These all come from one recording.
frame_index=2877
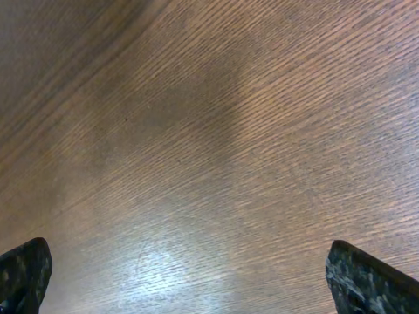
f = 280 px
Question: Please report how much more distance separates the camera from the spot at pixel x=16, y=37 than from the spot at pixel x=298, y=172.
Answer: That's about 48 mm.

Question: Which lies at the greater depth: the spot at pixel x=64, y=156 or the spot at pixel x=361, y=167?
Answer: I think the spot at pixel x=64, y=156.

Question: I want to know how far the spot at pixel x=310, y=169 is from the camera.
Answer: 172 mm, roughly.

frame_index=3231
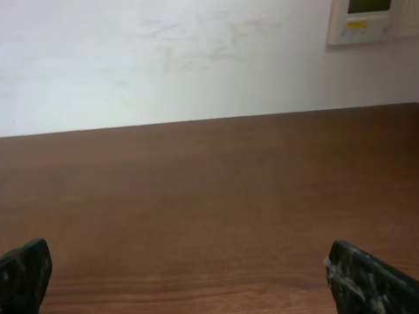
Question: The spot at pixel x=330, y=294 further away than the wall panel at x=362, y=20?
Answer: no

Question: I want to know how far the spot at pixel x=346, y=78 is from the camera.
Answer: It's roughly 624 mm from the lens.

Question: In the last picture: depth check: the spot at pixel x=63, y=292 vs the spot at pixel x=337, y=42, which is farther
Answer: The spot at pixel x=337, y=42, I'd say.

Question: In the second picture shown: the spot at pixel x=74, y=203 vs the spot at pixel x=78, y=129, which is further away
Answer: That would be the spot at pixel x=78, y=129.

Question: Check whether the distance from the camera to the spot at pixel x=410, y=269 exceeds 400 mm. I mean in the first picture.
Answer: no

